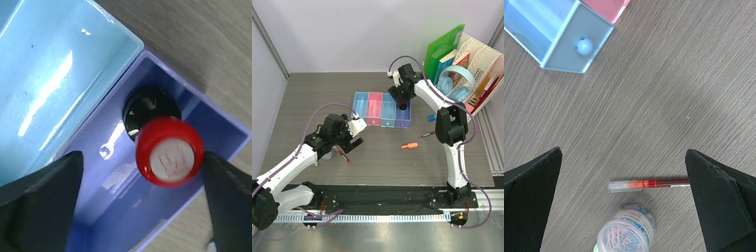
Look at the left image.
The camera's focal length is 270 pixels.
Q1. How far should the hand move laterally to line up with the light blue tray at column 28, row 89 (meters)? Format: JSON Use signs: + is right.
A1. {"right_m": -0.080}

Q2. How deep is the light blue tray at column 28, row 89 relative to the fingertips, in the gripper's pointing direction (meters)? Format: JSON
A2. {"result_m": 0.057}

